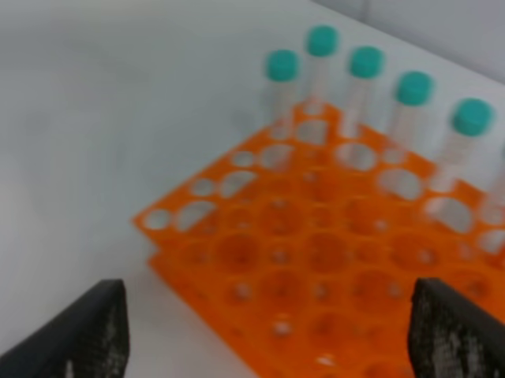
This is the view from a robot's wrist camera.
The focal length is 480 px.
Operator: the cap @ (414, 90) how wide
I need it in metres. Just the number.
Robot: 0.019
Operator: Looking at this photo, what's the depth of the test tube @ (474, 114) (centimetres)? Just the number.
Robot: 26.8
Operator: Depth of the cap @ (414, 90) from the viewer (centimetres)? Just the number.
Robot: 27.9
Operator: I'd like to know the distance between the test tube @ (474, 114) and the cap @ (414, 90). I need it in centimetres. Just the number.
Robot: 3.5
